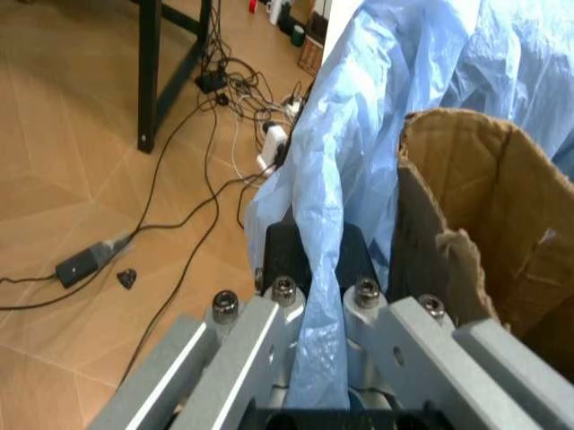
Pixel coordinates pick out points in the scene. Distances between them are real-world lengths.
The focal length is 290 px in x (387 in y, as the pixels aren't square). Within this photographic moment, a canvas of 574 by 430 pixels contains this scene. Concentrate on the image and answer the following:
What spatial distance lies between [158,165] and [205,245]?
1.116 feet

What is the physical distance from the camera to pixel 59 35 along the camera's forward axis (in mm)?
1336

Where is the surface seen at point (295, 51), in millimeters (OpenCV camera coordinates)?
(63, -940, 2191)

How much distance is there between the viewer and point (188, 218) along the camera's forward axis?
1.09 meters

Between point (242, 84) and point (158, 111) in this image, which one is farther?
point (242, 84)

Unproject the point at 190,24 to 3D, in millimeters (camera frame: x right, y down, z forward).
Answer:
(-528, -790, 1576)

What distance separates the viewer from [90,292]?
0.84 meters

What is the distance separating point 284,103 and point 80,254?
1.23m

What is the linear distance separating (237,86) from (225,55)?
243mm

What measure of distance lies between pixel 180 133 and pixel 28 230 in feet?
2.02

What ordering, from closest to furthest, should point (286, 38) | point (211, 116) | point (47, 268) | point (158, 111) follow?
point (47, 268)
point (158, 111)
point (211, 116)
point (286, 38)

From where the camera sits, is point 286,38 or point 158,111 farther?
point 286,38

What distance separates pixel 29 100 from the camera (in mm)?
1096

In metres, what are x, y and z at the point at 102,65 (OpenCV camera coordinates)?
(-0.861, -0.530, 1.341)

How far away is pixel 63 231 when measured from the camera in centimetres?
89.9

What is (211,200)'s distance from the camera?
1177 mm

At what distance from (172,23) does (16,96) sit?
910mm

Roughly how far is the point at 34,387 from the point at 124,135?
741 millimetres

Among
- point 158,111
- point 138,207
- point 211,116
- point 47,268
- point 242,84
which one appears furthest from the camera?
point 242,84

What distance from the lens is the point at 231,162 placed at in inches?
52.38

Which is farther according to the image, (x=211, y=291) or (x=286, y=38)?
(x=286, y=38)

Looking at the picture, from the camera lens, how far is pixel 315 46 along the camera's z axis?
1975mm

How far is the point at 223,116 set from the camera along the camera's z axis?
1480mm
